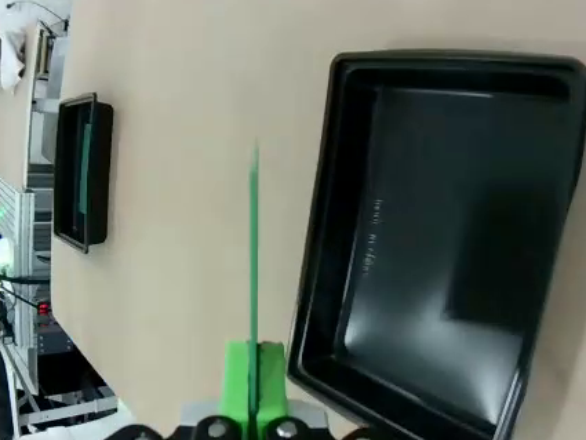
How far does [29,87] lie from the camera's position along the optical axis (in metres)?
1.419

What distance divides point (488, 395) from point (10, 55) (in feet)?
5.626

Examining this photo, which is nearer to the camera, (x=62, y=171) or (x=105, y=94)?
(x=105, y=94)

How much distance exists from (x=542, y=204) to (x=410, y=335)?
101 mm

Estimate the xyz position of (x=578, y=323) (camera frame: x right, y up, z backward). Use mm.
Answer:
(130, -45, -195)

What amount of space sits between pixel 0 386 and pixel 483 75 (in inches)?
74.82

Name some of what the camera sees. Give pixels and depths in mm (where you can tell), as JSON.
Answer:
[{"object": "empty tray", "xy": [443, 255], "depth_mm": 247}, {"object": "BCB", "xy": [254, 253]}]

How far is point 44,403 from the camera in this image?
2.070m

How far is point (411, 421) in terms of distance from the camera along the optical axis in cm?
23.5

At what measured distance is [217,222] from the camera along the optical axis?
15.49 inches

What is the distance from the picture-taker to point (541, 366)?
0.678 ft

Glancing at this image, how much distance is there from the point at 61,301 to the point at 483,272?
0.674 meters

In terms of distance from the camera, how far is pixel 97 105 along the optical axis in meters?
0.522

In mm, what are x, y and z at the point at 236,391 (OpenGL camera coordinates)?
(-14, -44, -121)

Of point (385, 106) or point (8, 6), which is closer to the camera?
point (385, 106)

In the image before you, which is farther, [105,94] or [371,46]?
[105,94]

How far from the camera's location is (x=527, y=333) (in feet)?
0.618

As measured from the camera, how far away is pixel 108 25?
0.565 m
